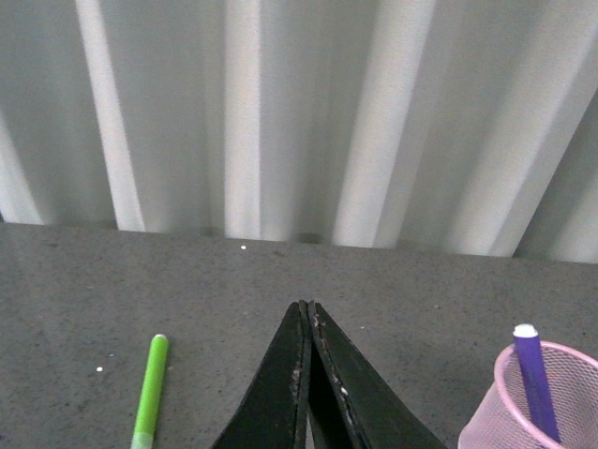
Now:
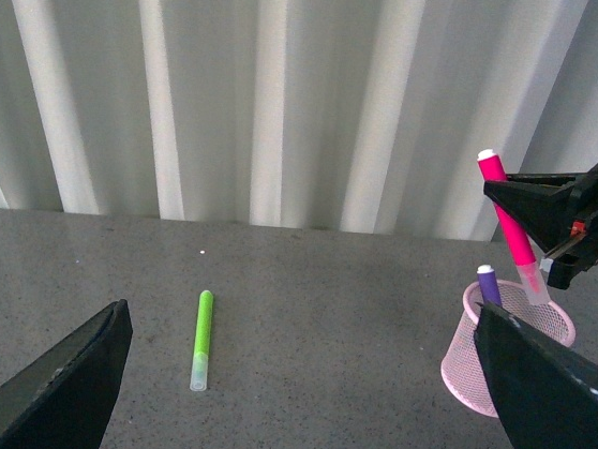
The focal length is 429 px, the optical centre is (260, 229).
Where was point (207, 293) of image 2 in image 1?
[160, 338]
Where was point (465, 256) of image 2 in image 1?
[484, 278]
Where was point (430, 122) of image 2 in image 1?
[445, 115]
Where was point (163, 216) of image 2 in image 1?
[120, 227]
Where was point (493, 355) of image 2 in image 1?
on the gripper
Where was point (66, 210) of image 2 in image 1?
[5, 219]
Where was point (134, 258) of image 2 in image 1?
[77, 285]
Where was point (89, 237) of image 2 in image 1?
[26, 256]
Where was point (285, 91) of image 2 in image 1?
[262, 76]
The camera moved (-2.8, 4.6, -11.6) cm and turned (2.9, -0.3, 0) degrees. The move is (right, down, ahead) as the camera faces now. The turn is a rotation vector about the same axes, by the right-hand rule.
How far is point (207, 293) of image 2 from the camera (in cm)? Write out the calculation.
Match in image 1: (160, 338)
Lens distortion: small
Corrected for the turn = (160, 338) rotated by (-2.9, 0.3, 0) degrees = (161, 361)
Shift in y = 361 - 293 = 68 px
Pixels from centre = 361 - 229 = 132 px
Depth = (focal length · move down - pixels from centre · move ahead) / shift = (429 · 4.6 - 132 · (-11.6)) / 68 = (1973.4 - (-1531.2)) / 68 = 3504.6 / 68 = 51.5 cm
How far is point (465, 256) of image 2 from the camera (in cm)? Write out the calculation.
Match in image 1: (484, 278)
Lens distortion: small
Corrected for the turn = (484, 278) rotated by (-2.9, 0.3, 0) degrees = (488, 300)
Shift in y = 300 - 256 = 44 px
Pixels from centre = 300 - 229 = 71 px
Depth = (focal length · move down - pixels from centre · move ahead) / shift = (429 · 4.6 - 71 · (-11.6)) / 44 = (1973.4 - (-823.6)) / 44 = 2797 / 44 = 63.6 cm
